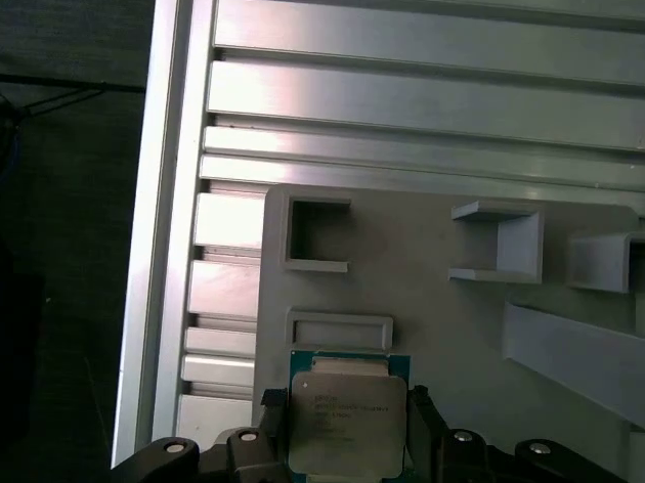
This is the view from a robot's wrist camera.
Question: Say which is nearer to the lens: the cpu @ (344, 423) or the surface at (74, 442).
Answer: cpu @ (344, 423)

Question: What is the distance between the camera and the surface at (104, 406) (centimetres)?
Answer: 106.1

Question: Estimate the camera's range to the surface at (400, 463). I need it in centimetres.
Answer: 14.7

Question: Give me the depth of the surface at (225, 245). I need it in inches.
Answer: 9.5

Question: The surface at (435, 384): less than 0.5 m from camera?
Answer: Yes

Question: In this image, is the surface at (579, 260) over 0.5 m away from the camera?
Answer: No

